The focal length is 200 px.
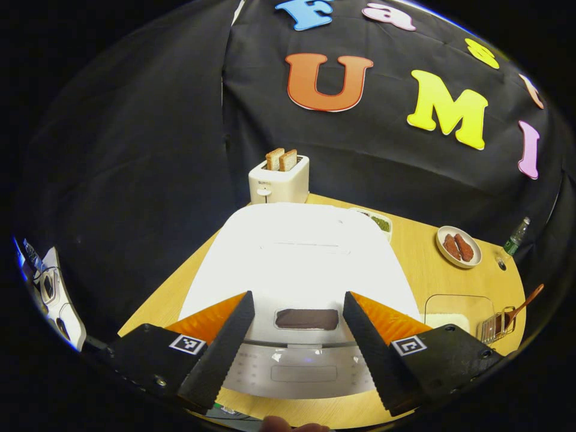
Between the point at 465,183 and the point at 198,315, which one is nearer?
the point at 198,315

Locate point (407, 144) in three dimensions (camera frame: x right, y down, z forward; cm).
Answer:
(39.3, -27.6, 50.8)

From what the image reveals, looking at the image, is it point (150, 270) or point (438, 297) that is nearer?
point (438, 297)

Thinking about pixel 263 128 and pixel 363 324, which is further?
pixel 263 128

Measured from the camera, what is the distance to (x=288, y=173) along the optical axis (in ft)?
1.457

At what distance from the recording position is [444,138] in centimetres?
43.6

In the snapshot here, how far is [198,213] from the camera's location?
0.733 metres

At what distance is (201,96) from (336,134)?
518 mm

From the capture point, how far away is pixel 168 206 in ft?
2.035

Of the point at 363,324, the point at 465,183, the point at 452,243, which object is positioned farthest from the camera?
the point at 465,183

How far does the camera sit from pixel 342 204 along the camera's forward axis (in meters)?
0.638

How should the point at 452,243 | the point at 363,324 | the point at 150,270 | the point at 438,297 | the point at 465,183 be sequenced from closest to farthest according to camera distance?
the point at 363,324 → the point at 438,297 → the point at 452,243 → the point at 465,183 → the point at 150,270

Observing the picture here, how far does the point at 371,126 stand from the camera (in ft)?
1.713

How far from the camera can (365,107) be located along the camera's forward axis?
1.623ft

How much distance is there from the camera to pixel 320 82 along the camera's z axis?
19.32 inches

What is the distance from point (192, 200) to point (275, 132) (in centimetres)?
43.2

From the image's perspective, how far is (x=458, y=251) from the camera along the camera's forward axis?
1.224 ft

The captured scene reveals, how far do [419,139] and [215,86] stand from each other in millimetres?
761

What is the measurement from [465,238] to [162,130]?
3.630 feet

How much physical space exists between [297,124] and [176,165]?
1.509ft

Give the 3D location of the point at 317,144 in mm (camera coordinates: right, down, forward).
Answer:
(96, -283, 616)

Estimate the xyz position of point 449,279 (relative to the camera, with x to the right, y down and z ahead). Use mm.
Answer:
(392, 180, 319)

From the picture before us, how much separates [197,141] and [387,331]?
2.476ft
